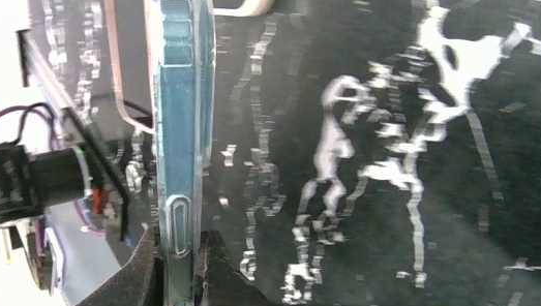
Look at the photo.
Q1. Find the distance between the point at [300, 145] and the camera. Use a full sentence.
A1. Along the camera's viewing axis, the point at [300, 145] is 224 millimeters out.

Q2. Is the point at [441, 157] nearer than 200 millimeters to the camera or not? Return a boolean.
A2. True

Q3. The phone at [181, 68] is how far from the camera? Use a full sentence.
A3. The estimated depth of the phone at [181, 68] from the camera is 94 millimeters.

